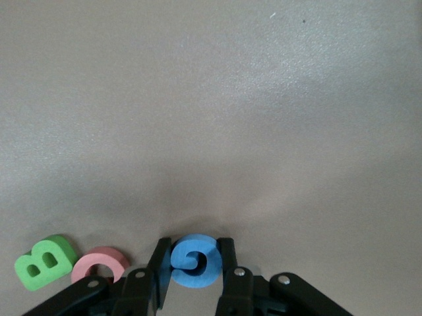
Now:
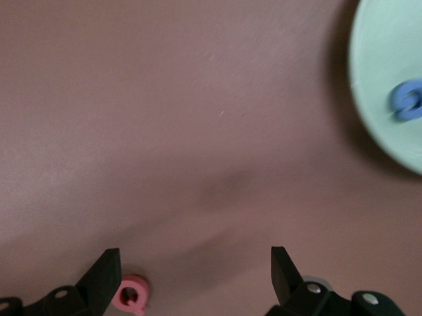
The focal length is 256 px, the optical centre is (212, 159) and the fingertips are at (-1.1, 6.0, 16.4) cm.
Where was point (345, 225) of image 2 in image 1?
out of view
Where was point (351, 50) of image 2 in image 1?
out of view
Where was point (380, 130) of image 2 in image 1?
out of view
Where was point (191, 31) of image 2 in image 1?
out of view
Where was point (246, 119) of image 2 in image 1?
[310, 26]
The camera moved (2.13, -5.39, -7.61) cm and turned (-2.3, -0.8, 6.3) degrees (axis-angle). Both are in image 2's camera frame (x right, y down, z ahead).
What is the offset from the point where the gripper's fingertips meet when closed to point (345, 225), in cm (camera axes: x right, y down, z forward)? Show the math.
Same point in image 1: out of view, so can't triangulate
Estimated depth ≈ 23.0 cm
Right of the camera ≈ 12.1 cm
Down from the camera ≈ 6.0 cm
Offset = (right, down, depth) - fingertips = (12.1, 6.0, 23.0) - (-1.1, 6.0, 16.4) = (13.2, 0.0, 6.6) cm
If I closed now, would that point be between the fingertips? no
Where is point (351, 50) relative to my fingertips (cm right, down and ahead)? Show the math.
Same point in image 1: out of view, so can't triangulate
Estimated depth ≈ 18.2 cm
Right of the camera = (x - centre x) · depth / focal length = (351 - 212) · 18.2 / 256 = 9.9 cm
Down from the camera = (y - centre y) · depth / focal length = (50 - 159) · 18.2 / 256 = -7.7 cm
Offset = (right, down, depth) - fingertips = (9.9, -7.7, 18.2) - (-1.1, 6.0, 16.4) = (11.0, -13.7, 1.8) cm
If I closed now, would that point be between the fingertips? no
